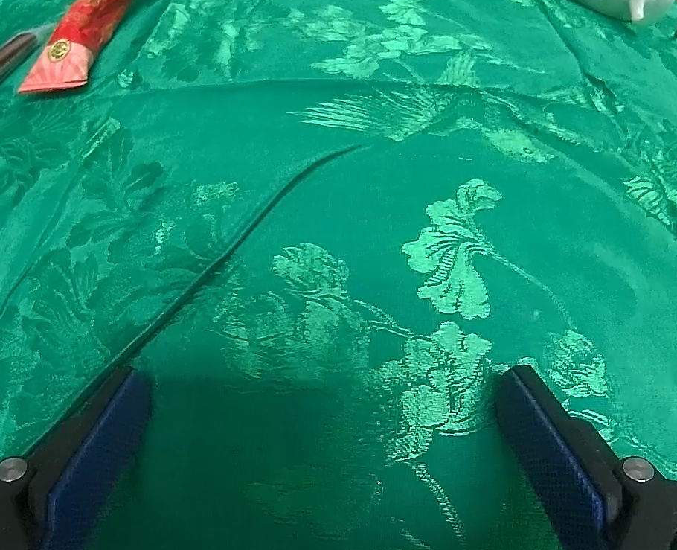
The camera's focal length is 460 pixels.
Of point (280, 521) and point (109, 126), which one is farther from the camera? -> point (109, 126)
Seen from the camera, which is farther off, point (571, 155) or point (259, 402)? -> point (571, 155)
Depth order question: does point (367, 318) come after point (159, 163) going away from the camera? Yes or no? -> no
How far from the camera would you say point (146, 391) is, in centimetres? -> 11.0
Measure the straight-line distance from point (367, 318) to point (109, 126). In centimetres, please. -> 14.0
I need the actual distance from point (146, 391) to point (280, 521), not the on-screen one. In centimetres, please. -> 4.7
